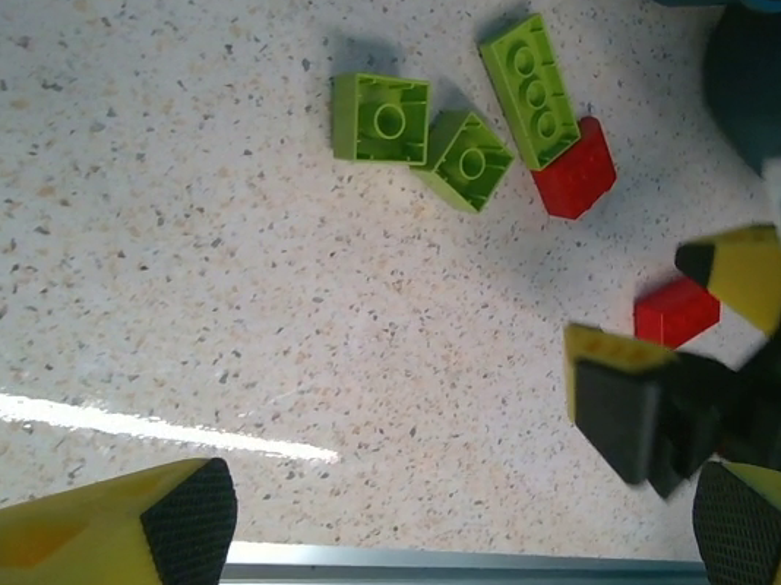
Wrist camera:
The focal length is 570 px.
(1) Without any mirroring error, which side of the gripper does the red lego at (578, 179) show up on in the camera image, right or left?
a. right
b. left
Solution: a
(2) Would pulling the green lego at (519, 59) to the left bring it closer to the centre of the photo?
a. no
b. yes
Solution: b
